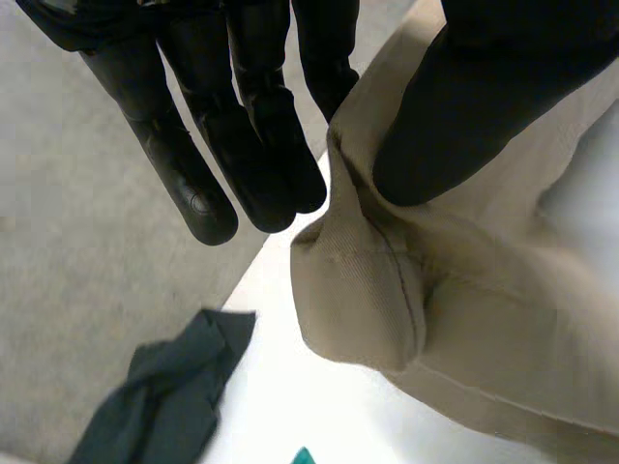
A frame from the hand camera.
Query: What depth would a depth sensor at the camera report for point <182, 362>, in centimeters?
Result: 53.1 centimetres
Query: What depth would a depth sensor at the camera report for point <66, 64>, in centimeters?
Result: 64.2 centimetres
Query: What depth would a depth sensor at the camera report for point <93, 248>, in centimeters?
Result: 67.7 centimetres
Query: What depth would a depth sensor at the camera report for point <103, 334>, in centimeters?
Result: 69.2 centimetres
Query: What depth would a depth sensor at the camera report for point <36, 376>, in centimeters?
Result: 64.5 centimetres
